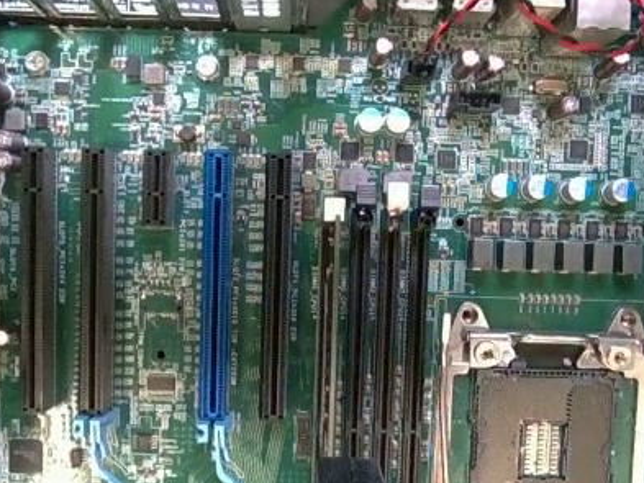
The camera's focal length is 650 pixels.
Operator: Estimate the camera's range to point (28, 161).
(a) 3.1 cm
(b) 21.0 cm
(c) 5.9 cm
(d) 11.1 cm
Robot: (b)
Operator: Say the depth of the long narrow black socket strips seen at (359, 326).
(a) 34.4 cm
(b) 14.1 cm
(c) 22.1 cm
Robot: (c)
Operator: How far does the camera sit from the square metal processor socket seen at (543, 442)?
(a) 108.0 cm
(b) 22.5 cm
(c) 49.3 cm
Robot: (b)
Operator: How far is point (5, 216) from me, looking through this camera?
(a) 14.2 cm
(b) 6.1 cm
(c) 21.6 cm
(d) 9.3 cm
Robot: (c)
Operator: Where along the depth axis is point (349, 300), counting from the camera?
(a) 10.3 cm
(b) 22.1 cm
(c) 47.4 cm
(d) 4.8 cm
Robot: (b)
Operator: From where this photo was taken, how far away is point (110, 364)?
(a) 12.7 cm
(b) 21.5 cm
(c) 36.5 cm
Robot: (b)
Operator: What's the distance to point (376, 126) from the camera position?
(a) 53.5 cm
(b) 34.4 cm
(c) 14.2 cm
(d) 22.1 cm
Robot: (d)
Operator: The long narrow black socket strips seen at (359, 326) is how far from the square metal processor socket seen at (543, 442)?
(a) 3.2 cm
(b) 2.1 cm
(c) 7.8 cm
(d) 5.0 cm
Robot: (c)
